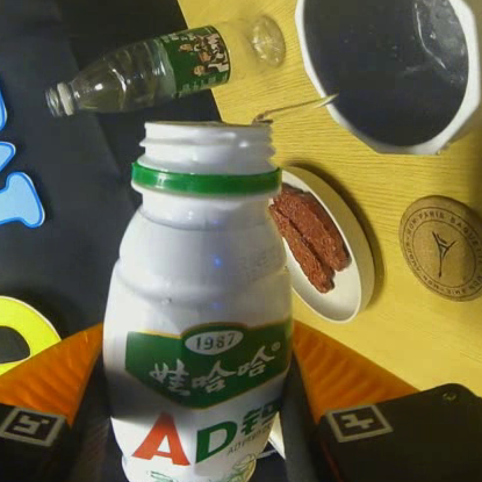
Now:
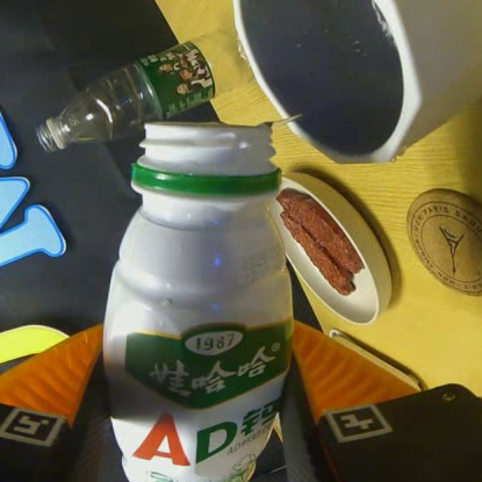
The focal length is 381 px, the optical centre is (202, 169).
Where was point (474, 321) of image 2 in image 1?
[451, 325]
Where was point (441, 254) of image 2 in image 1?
[430, 259]
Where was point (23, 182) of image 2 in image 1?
[9, 148]
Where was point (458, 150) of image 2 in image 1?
[463, 161]
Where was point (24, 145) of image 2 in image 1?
[16, 110]
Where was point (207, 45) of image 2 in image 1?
[226, 32]
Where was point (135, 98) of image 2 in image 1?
[149, 73]
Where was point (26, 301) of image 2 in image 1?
out of view
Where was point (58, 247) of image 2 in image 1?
[36, 218]
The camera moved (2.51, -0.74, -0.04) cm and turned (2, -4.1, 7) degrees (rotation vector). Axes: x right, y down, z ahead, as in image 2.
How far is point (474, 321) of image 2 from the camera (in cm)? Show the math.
In image 1: (451, 325)
Lens distortion: too large to triangulate
Estimated depth ≈ 21.6 cm
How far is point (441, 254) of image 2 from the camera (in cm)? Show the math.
In image 1: (430, 259)
Lens distortion: too large to triangulate
Estimated depth ≈ 22.9 cm
